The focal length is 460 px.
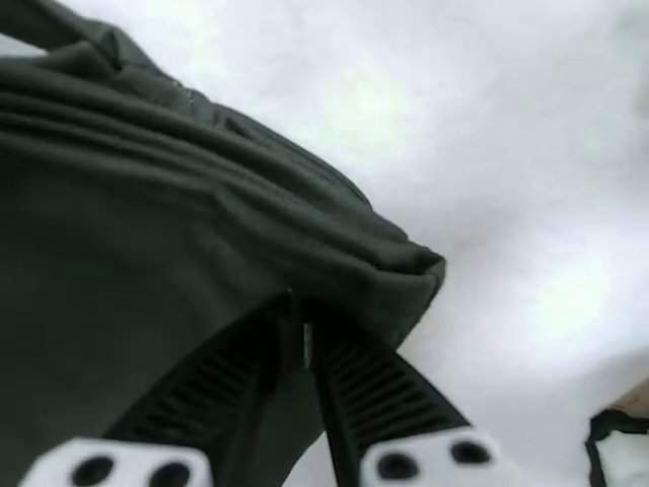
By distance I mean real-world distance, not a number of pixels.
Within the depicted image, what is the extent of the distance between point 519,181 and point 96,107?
0.124m

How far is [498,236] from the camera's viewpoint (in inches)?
5.85

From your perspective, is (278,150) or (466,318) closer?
(278,150)

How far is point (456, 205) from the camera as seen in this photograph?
0.471 ft

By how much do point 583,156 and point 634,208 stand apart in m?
0.026

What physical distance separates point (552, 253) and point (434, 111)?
0.208ft

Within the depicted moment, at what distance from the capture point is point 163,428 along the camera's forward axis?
0.274 ft

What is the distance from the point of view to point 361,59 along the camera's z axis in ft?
0.404

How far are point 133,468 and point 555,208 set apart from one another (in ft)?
0.436

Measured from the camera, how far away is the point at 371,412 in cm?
8.7

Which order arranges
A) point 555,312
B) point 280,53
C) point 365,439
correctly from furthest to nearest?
1. point 555,312
2. point 280,53
3. point 365,439

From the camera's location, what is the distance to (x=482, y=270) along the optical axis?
0.507 ft

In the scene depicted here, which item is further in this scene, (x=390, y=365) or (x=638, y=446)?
(x=638, y=446)

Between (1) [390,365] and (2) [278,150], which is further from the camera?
(2) [278,150]

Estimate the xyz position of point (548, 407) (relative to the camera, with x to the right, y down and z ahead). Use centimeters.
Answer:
(8.9, 6.5, 18.2)

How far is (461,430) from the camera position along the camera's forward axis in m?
0.080

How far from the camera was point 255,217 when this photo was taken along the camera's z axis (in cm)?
13.7

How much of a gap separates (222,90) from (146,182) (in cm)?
3.4

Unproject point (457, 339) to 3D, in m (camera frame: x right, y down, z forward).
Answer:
(0.049, 0.035, 0.168)

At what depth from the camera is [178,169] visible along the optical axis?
0.132m

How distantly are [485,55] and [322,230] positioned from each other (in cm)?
6.5

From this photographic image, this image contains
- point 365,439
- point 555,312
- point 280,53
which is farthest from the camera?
point 555,312

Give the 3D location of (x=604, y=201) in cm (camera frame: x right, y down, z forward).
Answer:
(8.7, -1.3, 14.2)
